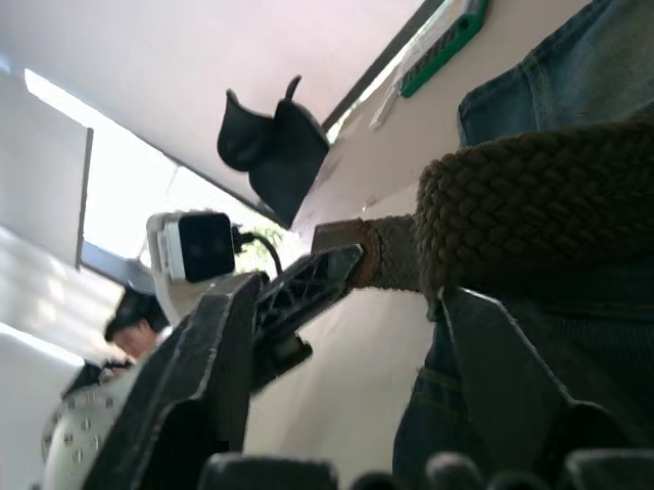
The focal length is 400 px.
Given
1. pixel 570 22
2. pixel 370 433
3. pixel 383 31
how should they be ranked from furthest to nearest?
pixel 383 31 → pixel 570 22 → pixel 370 433

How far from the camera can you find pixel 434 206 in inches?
4.24

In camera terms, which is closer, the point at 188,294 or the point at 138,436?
the point at 138,436

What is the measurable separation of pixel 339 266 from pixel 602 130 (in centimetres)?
10.2

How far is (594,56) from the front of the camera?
0.759 feet

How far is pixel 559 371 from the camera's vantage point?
6.2 centimetres

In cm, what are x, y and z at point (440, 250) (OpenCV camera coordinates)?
(2.8, 0.2, 10.2)

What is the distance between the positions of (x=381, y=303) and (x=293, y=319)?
131 mm

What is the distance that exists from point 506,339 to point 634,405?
0.020 metres

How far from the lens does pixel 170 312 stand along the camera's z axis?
235 millimetres

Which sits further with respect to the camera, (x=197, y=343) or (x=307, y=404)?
(x=307, y=404)

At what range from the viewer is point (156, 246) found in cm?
24.0

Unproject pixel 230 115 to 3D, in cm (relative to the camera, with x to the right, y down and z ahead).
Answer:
(-25.4, -32.5, 101.6)

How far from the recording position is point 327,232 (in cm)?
18.9

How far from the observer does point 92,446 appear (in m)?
0.208

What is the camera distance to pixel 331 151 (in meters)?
0.872

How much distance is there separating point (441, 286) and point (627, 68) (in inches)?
7.23

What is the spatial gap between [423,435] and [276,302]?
9.1 cm

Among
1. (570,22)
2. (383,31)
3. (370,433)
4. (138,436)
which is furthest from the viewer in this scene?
(383,31)

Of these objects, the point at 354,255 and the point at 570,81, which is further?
the point at 570,81

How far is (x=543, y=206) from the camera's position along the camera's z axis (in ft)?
0.322

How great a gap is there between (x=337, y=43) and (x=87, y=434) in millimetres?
937

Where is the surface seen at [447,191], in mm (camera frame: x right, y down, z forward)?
(31, -14, 106)
